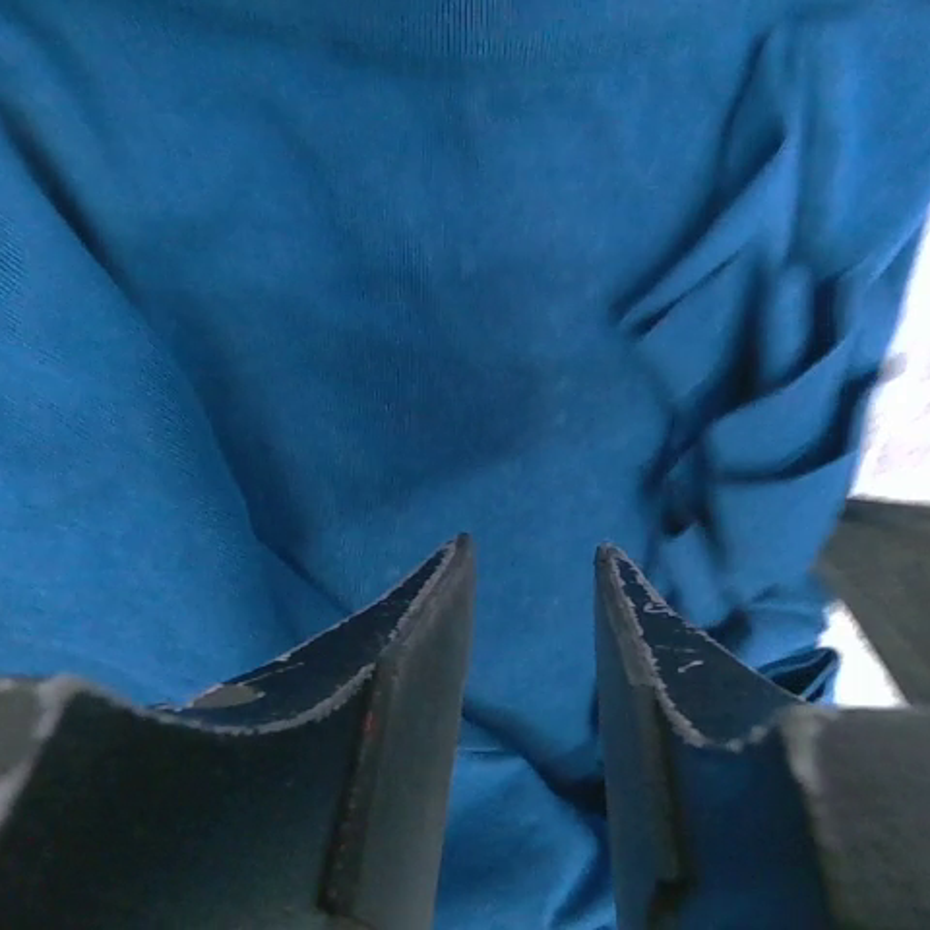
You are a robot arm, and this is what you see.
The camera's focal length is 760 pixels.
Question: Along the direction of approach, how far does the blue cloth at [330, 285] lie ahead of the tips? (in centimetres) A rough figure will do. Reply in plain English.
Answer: Counting only the direction the gripper points, the blue cloth at [330, 285] is ahead of the jaw tips by 4 cm.

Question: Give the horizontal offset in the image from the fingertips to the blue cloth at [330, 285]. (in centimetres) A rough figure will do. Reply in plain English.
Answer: The off-center distance of the blue cloth at [330, 285] from the gripper centerline is 4 cm to the left.

